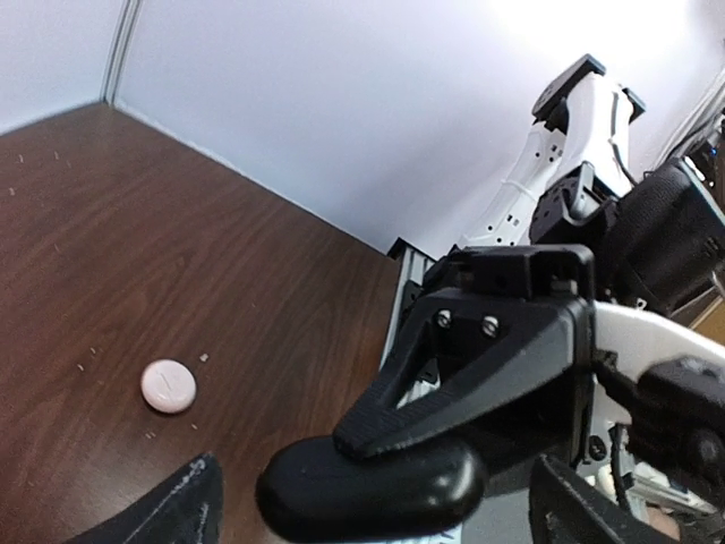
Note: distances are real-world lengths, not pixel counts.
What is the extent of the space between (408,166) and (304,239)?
218 millimetres

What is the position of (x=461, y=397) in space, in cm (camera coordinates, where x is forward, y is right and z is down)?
(10.1, 2.5, 3.2)

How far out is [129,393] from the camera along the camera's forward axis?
11.05 inches

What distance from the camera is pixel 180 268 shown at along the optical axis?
0.414 m

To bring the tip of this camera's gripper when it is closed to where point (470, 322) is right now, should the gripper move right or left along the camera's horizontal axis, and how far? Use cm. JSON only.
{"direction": "right", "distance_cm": 3.3}

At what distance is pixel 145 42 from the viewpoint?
569 mm

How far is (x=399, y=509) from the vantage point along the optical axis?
83 mm

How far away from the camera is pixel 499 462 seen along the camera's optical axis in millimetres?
116

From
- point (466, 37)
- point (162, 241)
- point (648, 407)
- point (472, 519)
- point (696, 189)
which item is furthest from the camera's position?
point (466, 37)

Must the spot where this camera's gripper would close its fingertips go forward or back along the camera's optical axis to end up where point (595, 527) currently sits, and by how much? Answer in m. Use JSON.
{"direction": "back", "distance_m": 0.035}

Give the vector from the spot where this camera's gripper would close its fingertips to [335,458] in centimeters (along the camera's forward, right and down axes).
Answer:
(0.5, -1.1, -0.5)

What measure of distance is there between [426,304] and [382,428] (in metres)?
0.061

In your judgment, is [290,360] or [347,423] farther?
[290,360]

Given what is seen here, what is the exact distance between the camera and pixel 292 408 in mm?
363

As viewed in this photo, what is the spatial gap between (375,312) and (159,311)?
292mm

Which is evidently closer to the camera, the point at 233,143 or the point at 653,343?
the point at 653,343

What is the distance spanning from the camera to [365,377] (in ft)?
1.452

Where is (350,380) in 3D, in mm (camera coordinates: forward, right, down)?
(428, -25, 110)

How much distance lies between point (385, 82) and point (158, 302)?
18.54 inches

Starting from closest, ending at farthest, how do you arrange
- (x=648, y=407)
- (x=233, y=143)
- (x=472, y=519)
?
(x=648, y=407), (x=472, y=519), (x=233, y=143)

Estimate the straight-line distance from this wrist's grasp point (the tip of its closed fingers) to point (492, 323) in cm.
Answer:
6.4

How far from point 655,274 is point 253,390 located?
1.131 feet

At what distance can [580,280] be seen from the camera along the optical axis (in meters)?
0.124

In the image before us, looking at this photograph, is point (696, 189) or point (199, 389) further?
point (199, 389)

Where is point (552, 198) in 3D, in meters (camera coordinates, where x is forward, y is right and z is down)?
(0.246, 0.128, -0.060)

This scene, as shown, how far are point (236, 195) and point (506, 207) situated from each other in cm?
40.9

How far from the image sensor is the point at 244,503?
0.880 feet
